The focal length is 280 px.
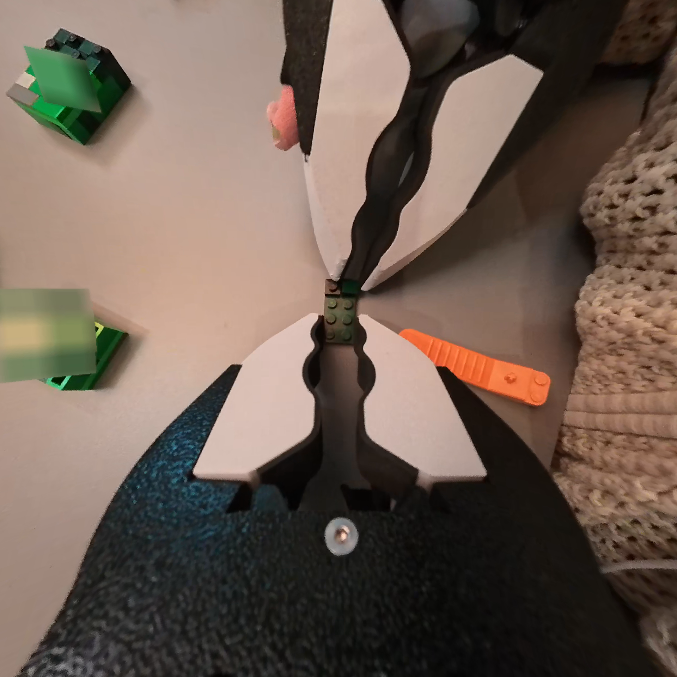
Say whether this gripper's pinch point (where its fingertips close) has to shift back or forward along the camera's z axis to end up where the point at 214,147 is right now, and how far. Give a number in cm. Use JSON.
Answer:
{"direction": "forward", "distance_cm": 1.9}

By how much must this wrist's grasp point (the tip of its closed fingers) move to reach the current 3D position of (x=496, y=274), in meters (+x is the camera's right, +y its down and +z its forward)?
(0.085, -0.025, 0.009)

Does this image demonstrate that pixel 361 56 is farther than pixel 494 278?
No

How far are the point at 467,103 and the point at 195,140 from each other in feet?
0.488

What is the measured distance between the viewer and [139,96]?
16.7 centimetres

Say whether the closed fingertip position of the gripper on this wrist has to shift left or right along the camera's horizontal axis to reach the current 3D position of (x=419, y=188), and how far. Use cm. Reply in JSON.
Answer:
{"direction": "right", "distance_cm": 3.0}

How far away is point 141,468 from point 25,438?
127 millimetres

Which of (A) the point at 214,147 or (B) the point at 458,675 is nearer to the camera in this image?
(B) the point at 458,675

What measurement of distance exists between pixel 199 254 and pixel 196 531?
13.8 centimetres

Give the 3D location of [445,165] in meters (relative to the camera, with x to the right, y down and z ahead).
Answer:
(0.038, -0.061, 0.100)

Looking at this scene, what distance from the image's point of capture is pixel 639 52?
164mm

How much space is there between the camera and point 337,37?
0.266 feet

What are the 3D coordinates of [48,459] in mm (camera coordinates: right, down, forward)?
(-136, 57, 133)

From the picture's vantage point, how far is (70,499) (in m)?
0.130

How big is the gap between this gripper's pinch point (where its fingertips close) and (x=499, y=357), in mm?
84

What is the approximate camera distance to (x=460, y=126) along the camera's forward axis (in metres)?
0.093

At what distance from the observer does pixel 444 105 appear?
0.090m

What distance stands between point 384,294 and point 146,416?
0.133 meters

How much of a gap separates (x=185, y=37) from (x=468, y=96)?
19.4 centimetres

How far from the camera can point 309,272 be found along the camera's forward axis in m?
0.151

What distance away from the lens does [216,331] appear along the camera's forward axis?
0.145 m

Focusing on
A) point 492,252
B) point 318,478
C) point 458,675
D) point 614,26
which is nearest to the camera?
point 458,675

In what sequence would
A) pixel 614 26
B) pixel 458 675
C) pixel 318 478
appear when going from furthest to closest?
pixel 318 478
pixel 614 26
pixel 458 675

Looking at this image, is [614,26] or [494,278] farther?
[494,278]

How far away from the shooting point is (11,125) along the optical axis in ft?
0.533

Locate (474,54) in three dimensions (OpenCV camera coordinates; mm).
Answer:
(45, -94, 94)

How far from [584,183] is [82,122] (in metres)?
0.282
